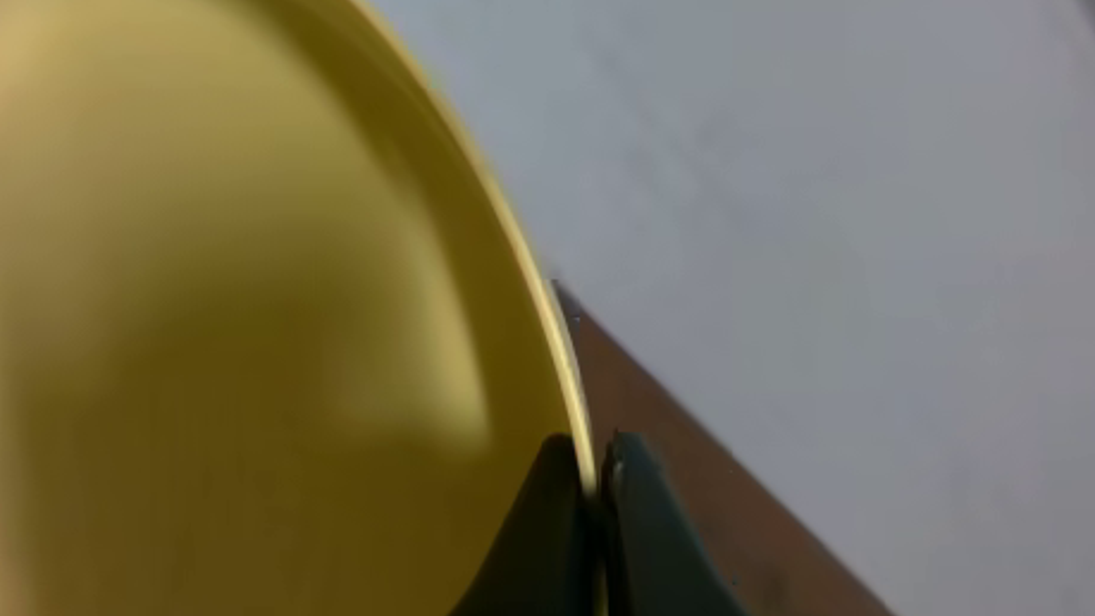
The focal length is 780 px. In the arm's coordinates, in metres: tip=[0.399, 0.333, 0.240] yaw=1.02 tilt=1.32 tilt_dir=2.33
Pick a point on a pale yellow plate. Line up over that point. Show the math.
Pale yellow plate: pixel (127, 287)
Spot straight below the gripper: (393, 569)
Gap right in the image ~ -0.046 m
Gap up in the image ~ 0.037 m
Image right, in the arm's axes = (cos(yaw), sin(yaw)) = (cos(1.02), sin(1.02)) = (0.523, 0.852)
Image up, in the arm's axes = (-sin(yaw), cos(yaw)) = (-0.852, 0.523)
Move = gap right * image right + gap up * image up = -0.046 * (0.523, 0.852) + 0.037 * (-0.852, 0.523) = (-0.056, -0.020) m
Goal = tip + move = (0.399, 0.333) + (-0.056, -0.020) = (0.343, 0.313) m
Length of the move = sqrt((-0.056)**2 + (-0.020)**2) = 0.059 m
Lined up to begin with (within 0.02 m)? 0.059 >= 0.02, so no
